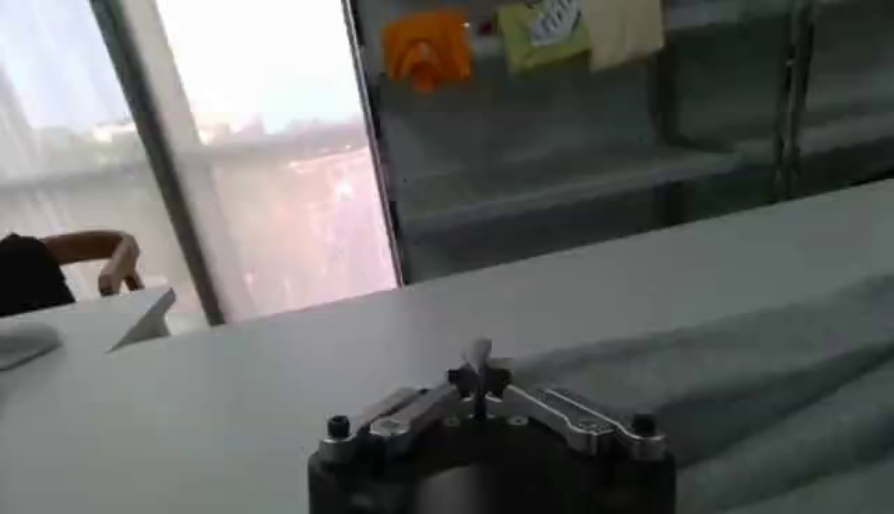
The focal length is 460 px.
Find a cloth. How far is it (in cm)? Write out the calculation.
Location: (423, 39)
Opposite edges: (384, 57), (468, 45)
Size in pixels = √((468 − 384)² + (57 − 45)²) = 85 px
True size ≈ 18.3 cm
Distance = focal length × true size ÷ size in pixels = 460 × 18.3 ÷ 85 = 99.0 cm
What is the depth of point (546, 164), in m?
1.39
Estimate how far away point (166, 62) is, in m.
1.42
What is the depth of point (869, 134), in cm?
126.3
